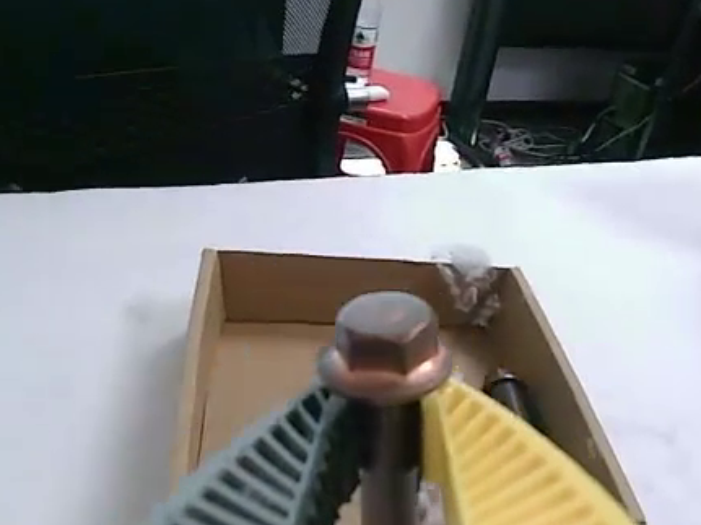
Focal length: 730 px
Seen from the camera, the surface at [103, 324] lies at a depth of 15.0 inches.
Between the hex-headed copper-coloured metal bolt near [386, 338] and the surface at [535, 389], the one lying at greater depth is the surface at [535, 389].
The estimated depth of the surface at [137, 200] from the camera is 19.6 inches.
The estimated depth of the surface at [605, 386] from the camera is 15.3 inches.
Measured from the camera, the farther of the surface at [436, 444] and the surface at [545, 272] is the surface at [545, 272].
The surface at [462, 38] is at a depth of 86.8 inches.
